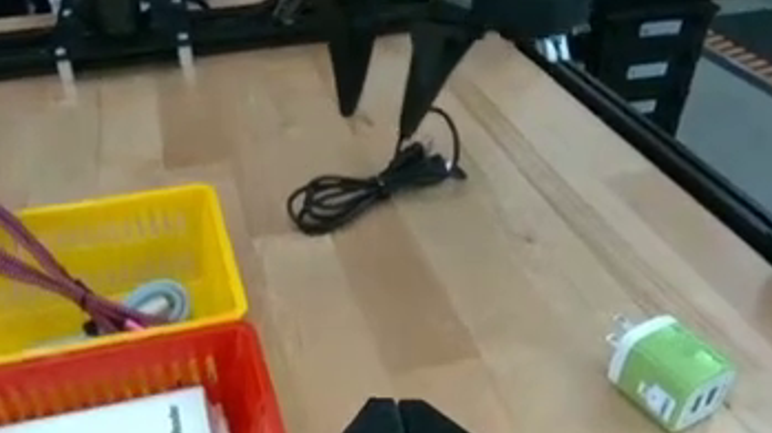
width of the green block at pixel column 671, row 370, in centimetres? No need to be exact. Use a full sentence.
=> A grasp on the green block at pixel column 671, row 370 requires a jaw opening of about 5 cm.
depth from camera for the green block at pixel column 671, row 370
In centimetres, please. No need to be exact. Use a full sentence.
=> Measured from the camera, the green block at pixel column 671, row 370 is 30 cm away.
